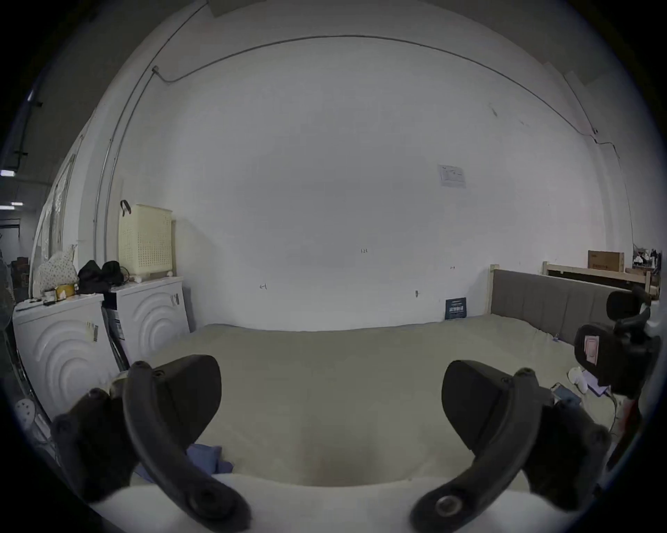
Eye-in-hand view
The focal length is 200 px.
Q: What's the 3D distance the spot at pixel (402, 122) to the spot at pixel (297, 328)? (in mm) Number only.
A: 1594
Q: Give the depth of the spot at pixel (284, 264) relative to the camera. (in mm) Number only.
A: 1187
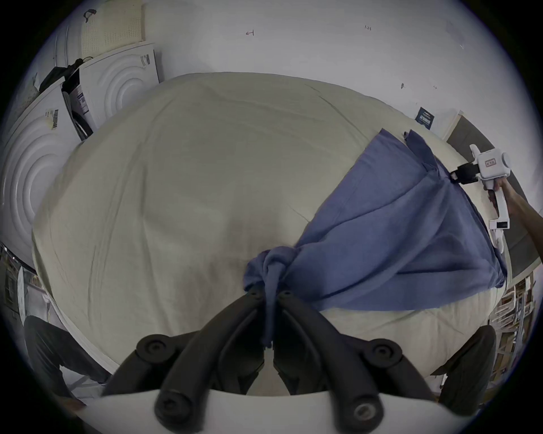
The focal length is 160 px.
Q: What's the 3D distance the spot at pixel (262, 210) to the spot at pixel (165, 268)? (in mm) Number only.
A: 106
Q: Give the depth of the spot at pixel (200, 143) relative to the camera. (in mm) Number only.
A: 207
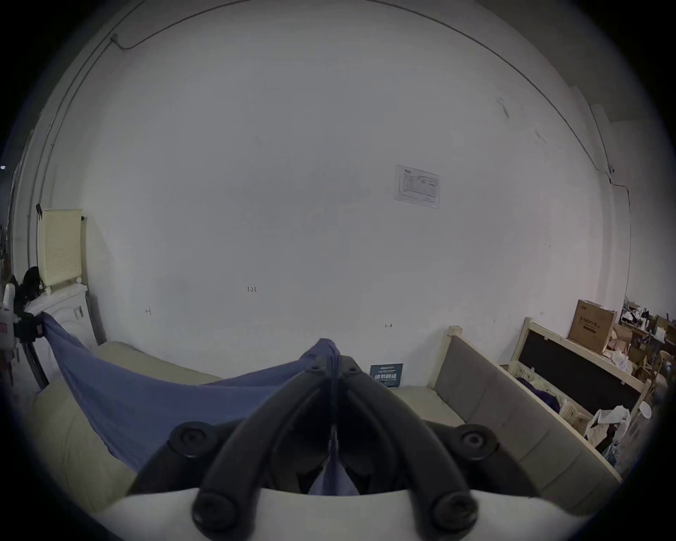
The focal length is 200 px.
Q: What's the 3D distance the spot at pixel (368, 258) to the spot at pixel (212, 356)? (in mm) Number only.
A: 876
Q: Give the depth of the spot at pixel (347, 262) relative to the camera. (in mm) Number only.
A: 806
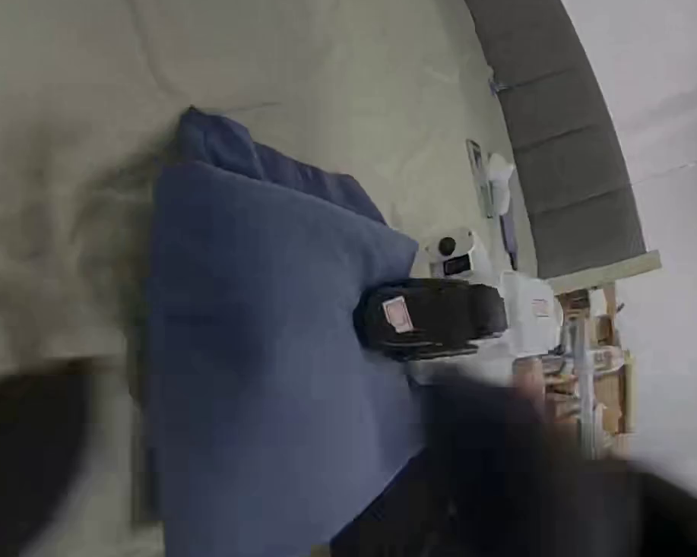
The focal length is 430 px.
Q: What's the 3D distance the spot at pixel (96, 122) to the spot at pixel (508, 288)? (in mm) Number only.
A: 277
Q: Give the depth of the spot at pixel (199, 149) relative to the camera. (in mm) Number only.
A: 178
